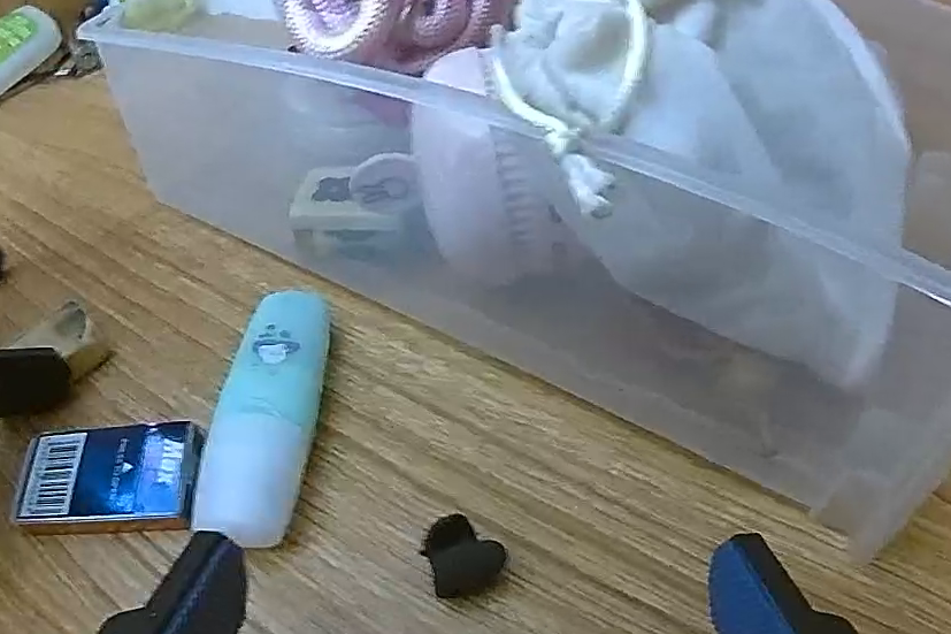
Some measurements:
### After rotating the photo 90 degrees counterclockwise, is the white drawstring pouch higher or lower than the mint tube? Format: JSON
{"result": "higher"}

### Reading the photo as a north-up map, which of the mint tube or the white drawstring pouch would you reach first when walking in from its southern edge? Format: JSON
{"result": "the mint tube"}

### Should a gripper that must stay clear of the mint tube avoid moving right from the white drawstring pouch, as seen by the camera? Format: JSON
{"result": "no"}

